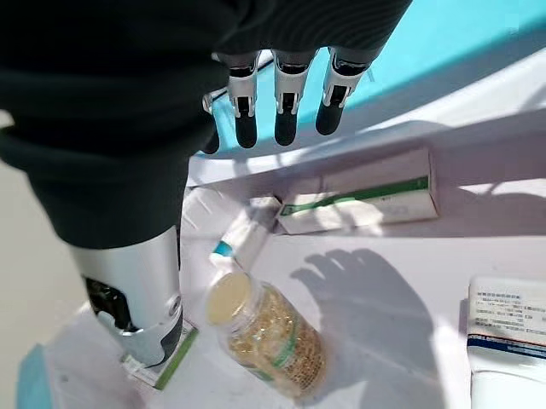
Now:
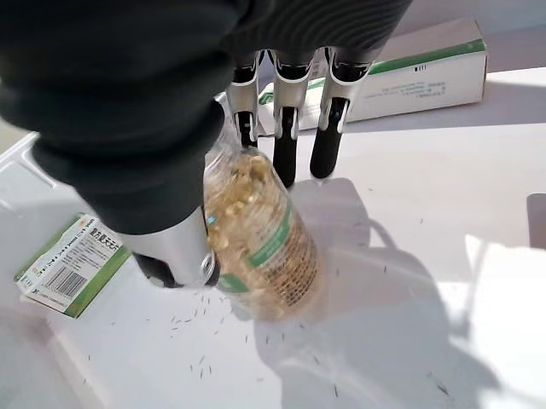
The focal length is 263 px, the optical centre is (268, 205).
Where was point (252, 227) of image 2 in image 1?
[271, 337]
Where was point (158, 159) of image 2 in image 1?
on the gripper
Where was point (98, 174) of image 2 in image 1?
on the gripper
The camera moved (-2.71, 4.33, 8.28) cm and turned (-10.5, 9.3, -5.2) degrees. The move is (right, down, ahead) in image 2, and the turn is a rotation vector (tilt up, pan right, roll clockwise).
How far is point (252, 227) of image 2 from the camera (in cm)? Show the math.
In image 1: (271, 337)
Lens distortion: small
With the camera's turn undone = (271, 337) rotated by (10.5, -9.3, 5.2) degrees = (220, 280)
Shift in y = 280 - 227 = 53 px
Pixels from centre = 280 - 205 = 75 px
Depth = (focal length · move down - pixels from centre · move ahead) / shift = (263 · 4.33 - 75 · 8.28) / 53 = (1138.79 - 621) / 53 = 517.79 / 53 = 9.8 cm
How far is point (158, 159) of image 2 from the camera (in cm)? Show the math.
In image 1: it moves with the camera, so can't triangulate
Depth ≈ 4.9 cm
